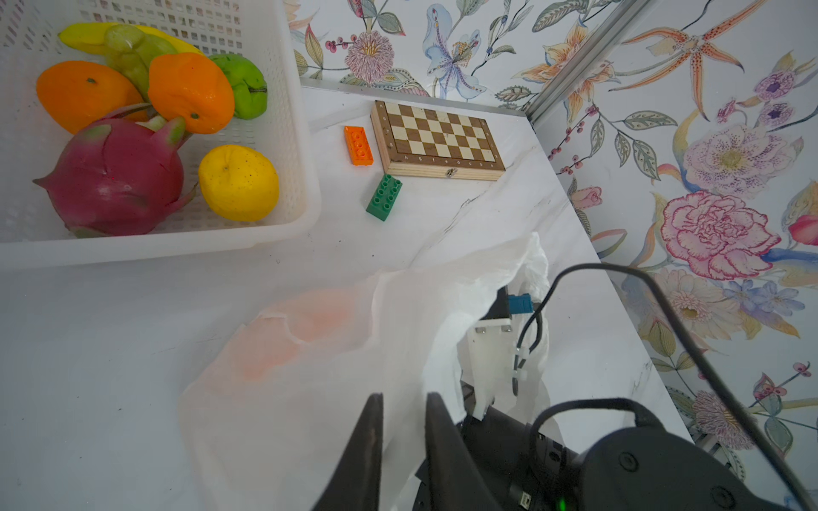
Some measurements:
If you removed whichever of the yellow fruit at (237, 174) or the green brick at (384, 196) is further right in the image, which would remain?

the yellow fruit

With focus locked on the green brick at (384, 196), does the dragon fruit at (112, 185) sit in front of the focus or behind the focus?

in front of the focus

In a re-render with exponential distance fog, which would show stronger contrast, the green brick at (384, 196) or the dragon fruit at (112, 185)?

the dragon fruit

If I put my fingers on the right side of the green brick at (384, 196), from the camera's view, are they between the green brick at (384, 196) and the yellow fruit at (237, 174)?

no

Does dragging the dragon fruit at (112, 185) rightward take it away from the middle of the image?

no

